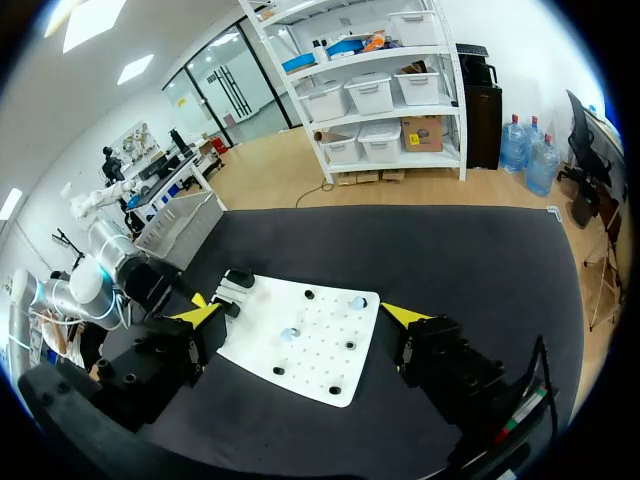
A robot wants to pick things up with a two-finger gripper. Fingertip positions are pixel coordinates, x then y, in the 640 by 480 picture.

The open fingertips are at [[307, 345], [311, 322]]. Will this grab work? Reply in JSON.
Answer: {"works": false, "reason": "misses"}

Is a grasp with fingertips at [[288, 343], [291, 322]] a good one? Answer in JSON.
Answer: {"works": true}

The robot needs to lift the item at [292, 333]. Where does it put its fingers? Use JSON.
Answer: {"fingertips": [[288, 352], [296, 314]]}

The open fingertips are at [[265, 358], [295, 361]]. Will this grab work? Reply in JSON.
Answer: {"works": false, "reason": "misses"}

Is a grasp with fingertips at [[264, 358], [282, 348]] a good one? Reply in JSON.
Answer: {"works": false, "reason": "misses"}

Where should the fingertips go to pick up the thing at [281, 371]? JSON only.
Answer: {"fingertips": [[279, 382], [281, 360]]}

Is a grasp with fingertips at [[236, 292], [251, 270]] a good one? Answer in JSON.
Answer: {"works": true}

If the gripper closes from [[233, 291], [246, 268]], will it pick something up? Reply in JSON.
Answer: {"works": true}

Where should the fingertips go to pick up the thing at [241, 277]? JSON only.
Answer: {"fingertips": [[239, 300], [251, 263]]}

